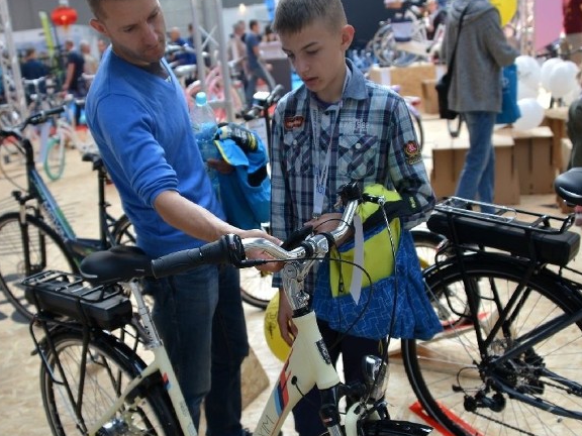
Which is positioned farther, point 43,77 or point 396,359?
point 43,77

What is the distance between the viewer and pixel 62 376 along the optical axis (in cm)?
220

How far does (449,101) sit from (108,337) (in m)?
2.99

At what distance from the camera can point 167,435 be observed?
6.21 ft

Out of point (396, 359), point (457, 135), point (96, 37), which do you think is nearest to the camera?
point (396, 359)

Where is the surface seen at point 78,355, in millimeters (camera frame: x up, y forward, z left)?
(-461, 2179, 709)

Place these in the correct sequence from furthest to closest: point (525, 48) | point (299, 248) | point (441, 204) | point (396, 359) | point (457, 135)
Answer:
point (525, 48) > point (457, 135) > point (396, 359) > point (441, 204) > point (299, 248)

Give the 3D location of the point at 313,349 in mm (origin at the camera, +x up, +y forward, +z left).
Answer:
(-300, 1462, -52)

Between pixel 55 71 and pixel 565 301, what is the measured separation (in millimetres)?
17343

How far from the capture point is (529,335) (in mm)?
2039

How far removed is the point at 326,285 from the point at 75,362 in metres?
0.97

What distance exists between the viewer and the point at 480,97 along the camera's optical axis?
4076mm

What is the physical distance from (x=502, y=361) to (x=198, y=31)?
17.0ft

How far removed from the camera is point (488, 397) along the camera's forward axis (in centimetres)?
219

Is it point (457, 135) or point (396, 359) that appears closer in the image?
point (396, 359)

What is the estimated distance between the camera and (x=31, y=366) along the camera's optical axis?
3.65 metres

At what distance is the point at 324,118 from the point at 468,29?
8.72 feet

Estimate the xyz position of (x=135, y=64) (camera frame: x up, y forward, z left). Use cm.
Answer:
(43, 183, 43)

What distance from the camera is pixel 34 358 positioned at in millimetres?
3741

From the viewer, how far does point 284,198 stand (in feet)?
6.26

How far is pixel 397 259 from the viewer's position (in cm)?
181

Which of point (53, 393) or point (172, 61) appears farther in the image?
point (172, 61)

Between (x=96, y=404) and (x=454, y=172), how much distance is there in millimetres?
3963
